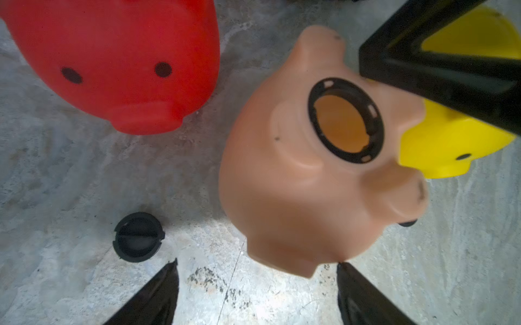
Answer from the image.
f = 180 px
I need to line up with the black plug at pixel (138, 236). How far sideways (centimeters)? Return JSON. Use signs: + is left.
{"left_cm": 9.4}
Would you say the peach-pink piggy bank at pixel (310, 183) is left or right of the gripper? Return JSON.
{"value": "right"}
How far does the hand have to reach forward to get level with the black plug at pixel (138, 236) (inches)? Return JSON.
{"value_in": 1.7}
